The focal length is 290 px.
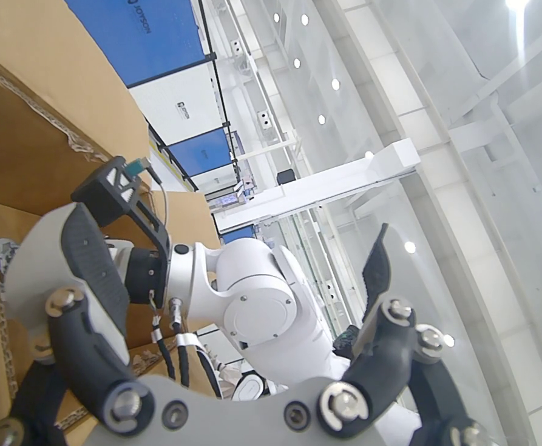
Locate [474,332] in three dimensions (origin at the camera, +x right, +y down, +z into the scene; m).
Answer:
(3.367, 1.838, 5.114)

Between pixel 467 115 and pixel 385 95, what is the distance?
4.160 feet

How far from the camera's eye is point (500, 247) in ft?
15.43

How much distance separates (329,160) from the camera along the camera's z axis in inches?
281.10

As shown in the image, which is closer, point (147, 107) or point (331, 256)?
point (147, 107)

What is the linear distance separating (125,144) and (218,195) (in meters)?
5.44

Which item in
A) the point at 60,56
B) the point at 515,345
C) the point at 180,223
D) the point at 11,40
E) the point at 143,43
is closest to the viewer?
the point at 11,40

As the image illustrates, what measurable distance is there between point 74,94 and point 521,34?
5253mm

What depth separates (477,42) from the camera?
13.449ft

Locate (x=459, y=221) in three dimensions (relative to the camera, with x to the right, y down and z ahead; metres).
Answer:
(2.884, -0.022, 4.725)

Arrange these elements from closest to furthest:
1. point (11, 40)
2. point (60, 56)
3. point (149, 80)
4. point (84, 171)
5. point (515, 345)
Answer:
point (11, 40) < point (60, 56) < point (84, 171) < point (149, 80) < point (515, 345)

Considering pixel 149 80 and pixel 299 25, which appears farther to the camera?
pixel 299 25

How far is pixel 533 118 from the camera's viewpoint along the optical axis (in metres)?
3.96

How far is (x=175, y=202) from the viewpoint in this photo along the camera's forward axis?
474 millimetres

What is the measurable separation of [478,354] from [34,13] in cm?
664.1

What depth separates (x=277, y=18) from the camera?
23.584ft

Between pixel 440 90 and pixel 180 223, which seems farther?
pixel 440 90

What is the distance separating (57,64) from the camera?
0.23 m

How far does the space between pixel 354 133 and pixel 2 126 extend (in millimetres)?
6432

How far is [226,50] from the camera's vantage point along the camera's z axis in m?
6.80

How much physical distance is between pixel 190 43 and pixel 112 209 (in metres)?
2.88

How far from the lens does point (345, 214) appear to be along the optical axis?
734.0cm

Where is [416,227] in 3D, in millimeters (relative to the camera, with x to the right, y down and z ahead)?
(2620, 83, 5575)
